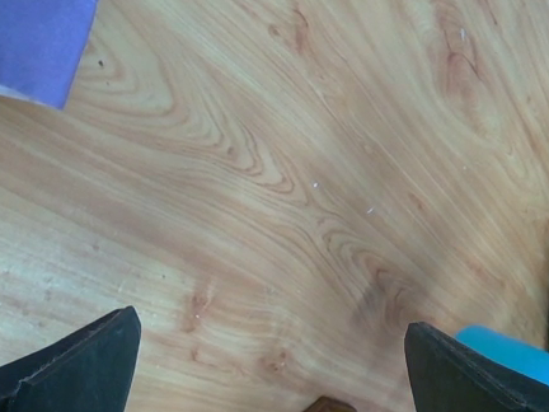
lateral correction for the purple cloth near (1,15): left: 4.0 in
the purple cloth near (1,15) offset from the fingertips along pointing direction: 4.1 in
